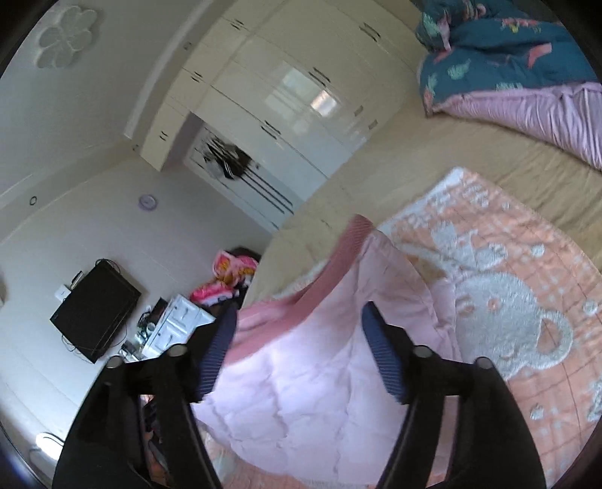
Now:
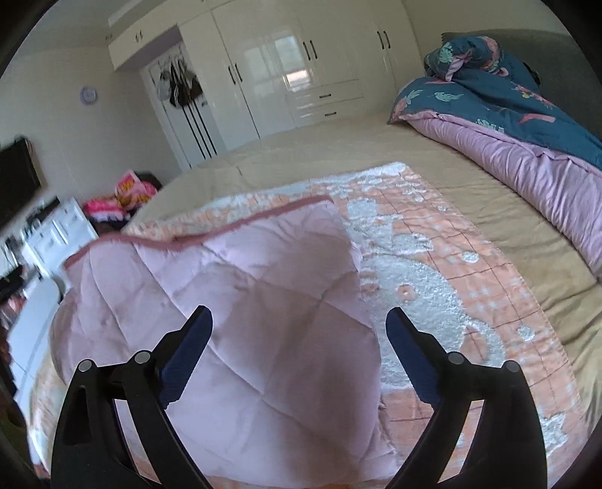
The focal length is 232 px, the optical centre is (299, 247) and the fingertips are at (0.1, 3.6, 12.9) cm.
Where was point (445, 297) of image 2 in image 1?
[523, 298]
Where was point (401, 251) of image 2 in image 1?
[484, 266]
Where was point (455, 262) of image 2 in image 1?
[527, 261]
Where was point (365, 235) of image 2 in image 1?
[453, 262]
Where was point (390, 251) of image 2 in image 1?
[476, 270]
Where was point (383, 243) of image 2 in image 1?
[469, 264]
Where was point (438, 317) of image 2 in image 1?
[520, 319]
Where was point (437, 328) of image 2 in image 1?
[521, 328]
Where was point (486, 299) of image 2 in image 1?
[555, 288]
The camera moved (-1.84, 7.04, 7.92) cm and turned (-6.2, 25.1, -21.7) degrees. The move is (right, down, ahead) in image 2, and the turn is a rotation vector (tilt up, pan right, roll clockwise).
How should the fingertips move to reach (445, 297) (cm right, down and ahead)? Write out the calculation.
Match in image 1: (523, 298)
Lens distortion: too large to triangulate
Estimated depth ≈ 22.0 cm
Right of the camera ≈ 16.6 cm
Down from the camera ≈ 5.7 cm
From the fingertips = (right, down, depth) - fingertips = (16.6, 5.7, 22.0) - (0.1, 3.6, 12.9) = (16.5, 2.1, 9.1) cm
Would the fingertips close on that exact spot? no
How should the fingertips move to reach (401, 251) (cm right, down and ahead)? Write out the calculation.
Match in image 1: (484, 266)
Lens distortion: too large to triangulate
Estimated depth ≈ 30.0 cm
Right of the camera ≈ 14.2 cm
Down from the camera ≈ 0.5 cm
From the fingertips = (right, down, depth) - fingertips = (14.2, 0.5, 30.0) - (0.1, 3.6, 12.9) = (14.1, -3.1, 17.1) cm
Would the fingertips close on that exact spot? no
